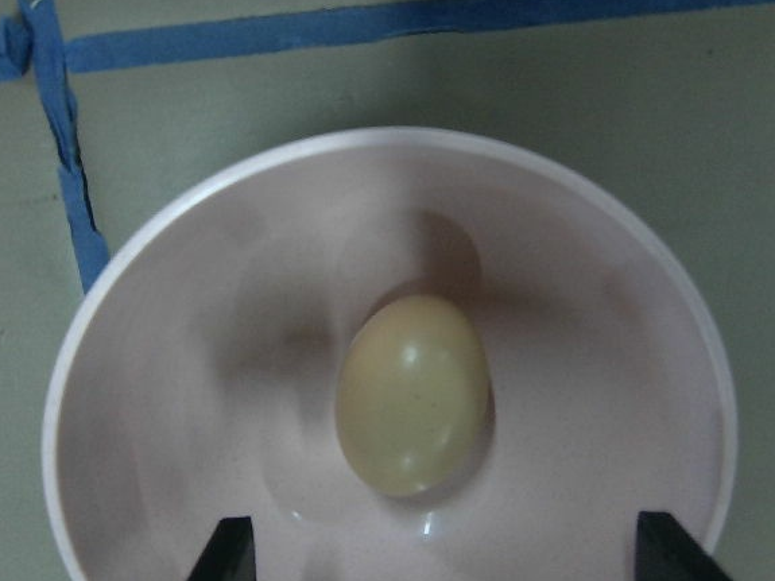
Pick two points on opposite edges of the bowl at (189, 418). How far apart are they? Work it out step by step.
Actual span ≈ 14.9 cm
Edges: (51, 378), (729, 378)
Apparent span = 729 - 51 = 678 px
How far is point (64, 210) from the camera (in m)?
0.17
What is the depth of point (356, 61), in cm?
17.0
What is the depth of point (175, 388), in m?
0.17
